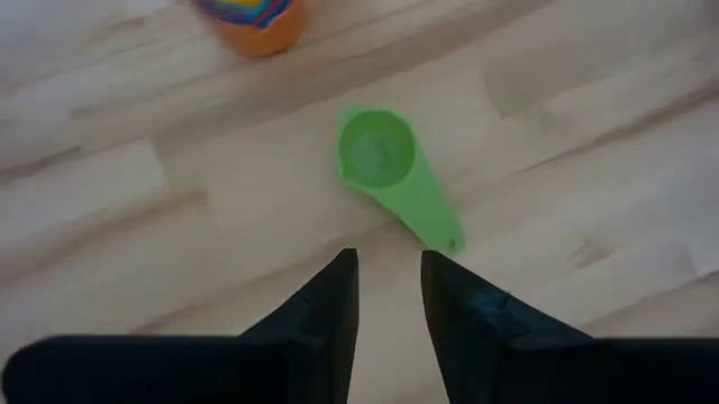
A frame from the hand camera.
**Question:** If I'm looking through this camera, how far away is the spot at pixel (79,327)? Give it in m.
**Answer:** Around 0.270 meters.

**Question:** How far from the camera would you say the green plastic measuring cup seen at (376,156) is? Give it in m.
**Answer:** It's 0.268 meters away.

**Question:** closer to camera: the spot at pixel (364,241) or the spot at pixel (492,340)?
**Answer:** The spot at pixel (492,340) is in front.

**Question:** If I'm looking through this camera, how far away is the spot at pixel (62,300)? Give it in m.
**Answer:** Estimated at 0.270 meters.

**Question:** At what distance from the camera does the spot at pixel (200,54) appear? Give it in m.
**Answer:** Its depth is about 0.288 meters.

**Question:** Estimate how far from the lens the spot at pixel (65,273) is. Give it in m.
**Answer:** Somewhere near 0.272 meters.

